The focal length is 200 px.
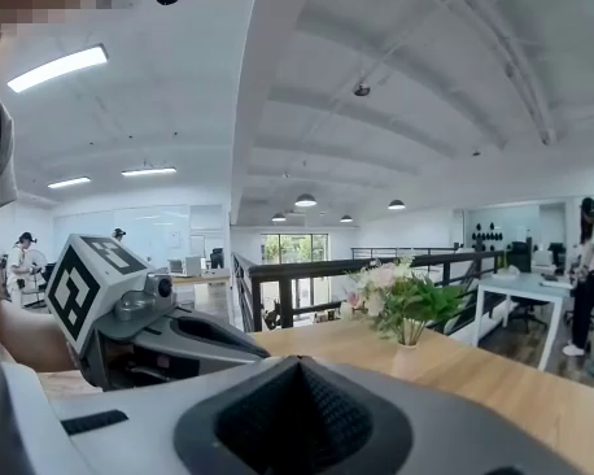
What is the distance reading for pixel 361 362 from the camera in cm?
47.7

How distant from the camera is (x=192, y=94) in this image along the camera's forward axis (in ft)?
8.356

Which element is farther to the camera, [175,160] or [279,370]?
[175,160]

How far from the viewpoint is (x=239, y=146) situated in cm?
187.5

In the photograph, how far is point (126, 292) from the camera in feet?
0.414

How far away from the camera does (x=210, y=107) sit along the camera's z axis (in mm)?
2905

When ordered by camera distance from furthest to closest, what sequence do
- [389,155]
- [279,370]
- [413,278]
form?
[389,155]
[413,278]
[279,370]

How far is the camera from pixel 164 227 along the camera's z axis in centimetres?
456.7

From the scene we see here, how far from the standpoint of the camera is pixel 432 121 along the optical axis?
128.30 inches

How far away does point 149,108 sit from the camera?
2.600 meters

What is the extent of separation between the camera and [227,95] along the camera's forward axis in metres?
2.702

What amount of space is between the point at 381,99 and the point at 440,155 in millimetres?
2768

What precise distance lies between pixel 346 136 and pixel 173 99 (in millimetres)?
3449

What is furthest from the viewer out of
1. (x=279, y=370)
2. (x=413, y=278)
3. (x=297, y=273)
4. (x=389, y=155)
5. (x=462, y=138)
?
(x=389, y=155)

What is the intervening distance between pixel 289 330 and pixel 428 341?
0.533 meters

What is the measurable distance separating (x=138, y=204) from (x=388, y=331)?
5955 millimetres

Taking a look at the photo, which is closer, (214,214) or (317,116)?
(317,116)

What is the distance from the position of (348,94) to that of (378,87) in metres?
0.502

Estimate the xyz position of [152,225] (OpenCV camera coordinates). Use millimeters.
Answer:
(-3749, -408, 4451)

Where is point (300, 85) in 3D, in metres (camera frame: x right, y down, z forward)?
(0.044, -2.453, 2.775)

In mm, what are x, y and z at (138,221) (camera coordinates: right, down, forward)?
(-4118, -527, 4312)

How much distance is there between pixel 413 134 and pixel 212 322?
5141mm
